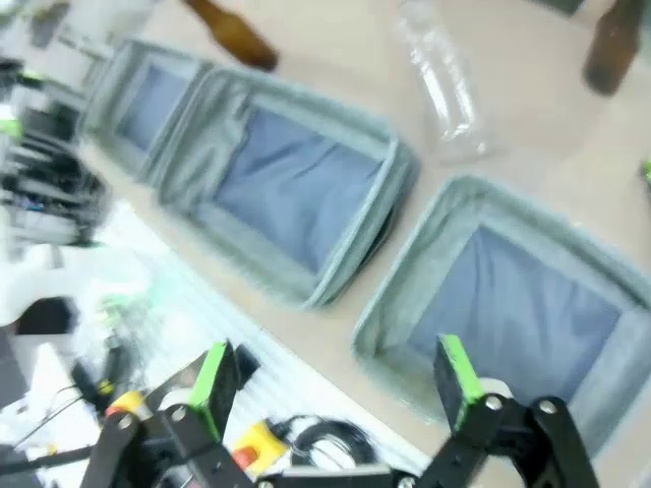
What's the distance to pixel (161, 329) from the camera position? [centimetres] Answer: Somewhere near 75.8 cm.
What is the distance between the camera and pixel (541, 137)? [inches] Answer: About 14.6 in from the camera.
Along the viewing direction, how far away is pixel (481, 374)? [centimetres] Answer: Estimated at 36.6 cm.
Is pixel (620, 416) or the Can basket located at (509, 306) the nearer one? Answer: Pixel (620, 416) is closer to the camera.
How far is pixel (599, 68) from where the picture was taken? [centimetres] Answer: Looks like 30.8 cm.
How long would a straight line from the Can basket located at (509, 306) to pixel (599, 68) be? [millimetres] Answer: 305 mm or so.
